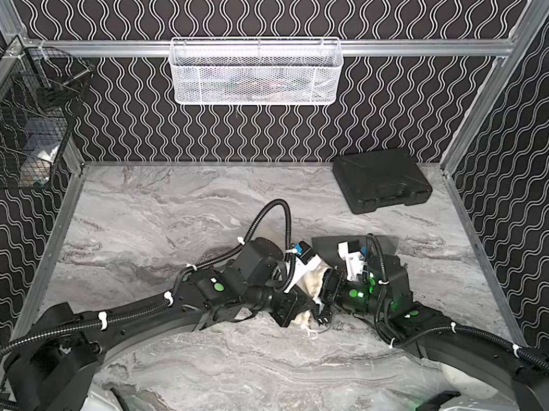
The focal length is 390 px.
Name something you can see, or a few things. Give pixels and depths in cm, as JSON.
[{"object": "black plastic case", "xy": [371, 179], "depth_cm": 111.9}, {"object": "black wire basket", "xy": [36, 85], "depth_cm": 97.9}]
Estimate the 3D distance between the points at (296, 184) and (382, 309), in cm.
56.7
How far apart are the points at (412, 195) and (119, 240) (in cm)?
81.8
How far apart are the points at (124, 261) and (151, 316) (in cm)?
53.4
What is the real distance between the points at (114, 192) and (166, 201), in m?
0.162
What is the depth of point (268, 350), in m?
0.868
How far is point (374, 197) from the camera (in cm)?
106.9
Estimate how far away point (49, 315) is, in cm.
45.3
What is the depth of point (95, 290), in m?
0.965
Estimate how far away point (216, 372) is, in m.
0.842
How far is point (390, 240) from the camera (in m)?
0.986
